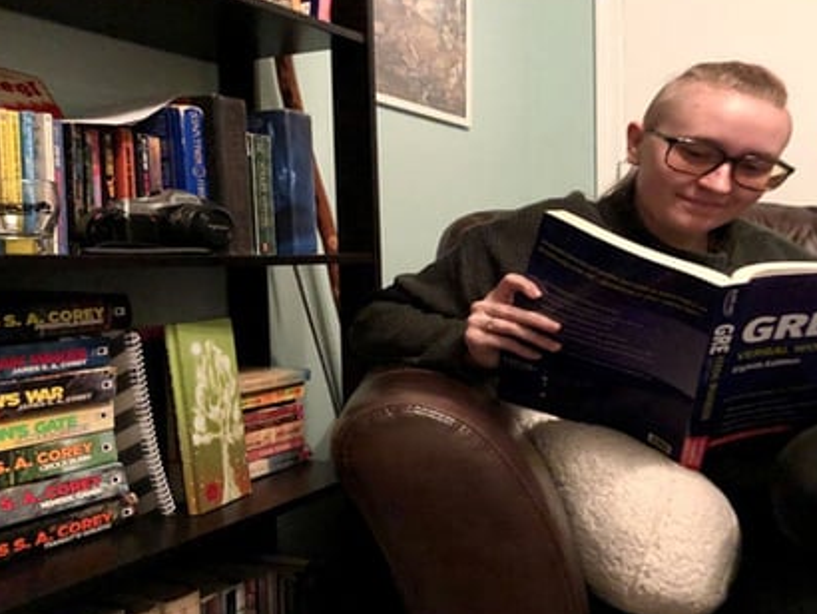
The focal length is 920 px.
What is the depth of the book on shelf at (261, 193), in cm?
123.6
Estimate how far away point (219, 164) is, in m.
1.155
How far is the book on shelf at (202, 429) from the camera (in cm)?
113.4
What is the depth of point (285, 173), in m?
1.269
